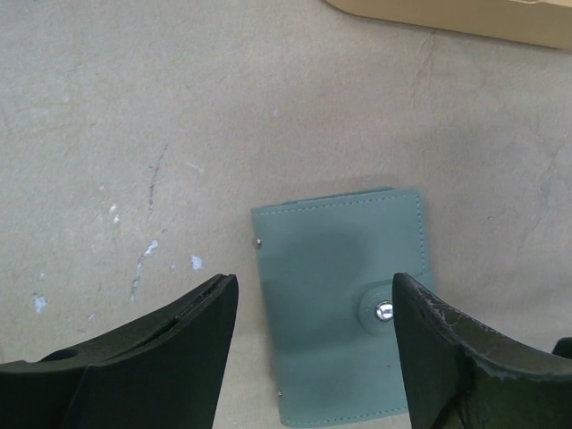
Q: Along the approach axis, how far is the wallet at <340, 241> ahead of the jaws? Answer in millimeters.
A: 28 millimeters forward.
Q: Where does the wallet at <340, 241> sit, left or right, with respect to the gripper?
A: The wallet at <340, 241>? right.
